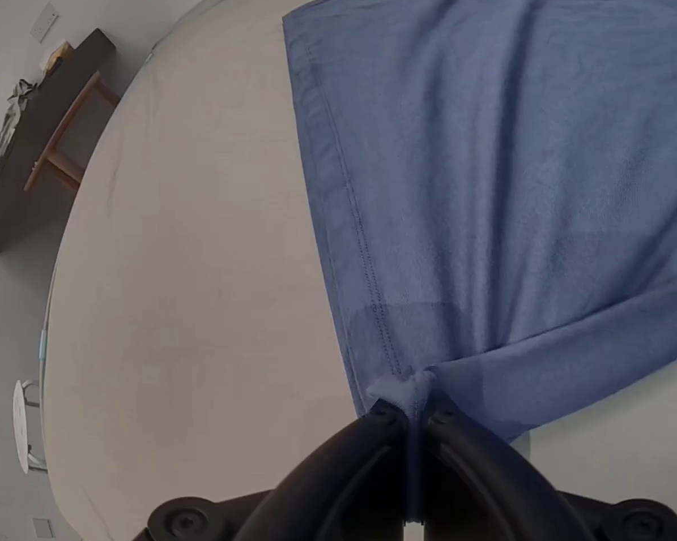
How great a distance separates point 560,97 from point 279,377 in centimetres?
23.3

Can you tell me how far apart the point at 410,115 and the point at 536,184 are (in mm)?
91

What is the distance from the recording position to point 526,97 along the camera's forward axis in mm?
156

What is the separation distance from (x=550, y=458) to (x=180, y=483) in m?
0.23

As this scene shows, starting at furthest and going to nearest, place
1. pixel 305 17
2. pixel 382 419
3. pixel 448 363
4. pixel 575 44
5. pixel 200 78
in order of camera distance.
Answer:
1. pixel 200 78
2. pixel 305 17
3. pixel 575 44
4. pixel 448 363
5. pixel 382 419

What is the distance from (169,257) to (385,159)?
0.626 feet

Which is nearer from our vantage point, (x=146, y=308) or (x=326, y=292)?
(x=326, y=292)

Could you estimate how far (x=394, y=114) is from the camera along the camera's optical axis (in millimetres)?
190

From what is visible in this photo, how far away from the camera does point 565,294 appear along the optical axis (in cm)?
11.6

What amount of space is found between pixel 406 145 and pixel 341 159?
0.139ft

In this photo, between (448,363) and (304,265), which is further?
(304,265)

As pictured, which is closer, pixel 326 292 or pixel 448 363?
pixel 448 363

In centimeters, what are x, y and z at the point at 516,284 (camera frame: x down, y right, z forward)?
(0.7, 7.8, 12.8)

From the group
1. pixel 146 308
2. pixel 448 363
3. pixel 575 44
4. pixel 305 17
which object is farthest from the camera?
pixel 305 17

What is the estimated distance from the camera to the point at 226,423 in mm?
175

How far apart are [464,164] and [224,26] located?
61.3cm

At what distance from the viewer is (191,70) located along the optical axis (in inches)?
17.54

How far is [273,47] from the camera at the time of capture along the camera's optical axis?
0.33 m

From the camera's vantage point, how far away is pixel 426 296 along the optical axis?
0.470 feet

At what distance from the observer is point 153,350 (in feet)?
0.74

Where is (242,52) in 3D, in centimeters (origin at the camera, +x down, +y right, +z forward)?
(-28.8, -14.7, 36.6)

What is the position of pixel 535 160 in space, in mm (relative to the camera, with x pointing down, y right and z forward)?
(-59, 102, 141)

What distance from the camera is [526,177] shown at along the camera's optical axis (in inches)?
5.57
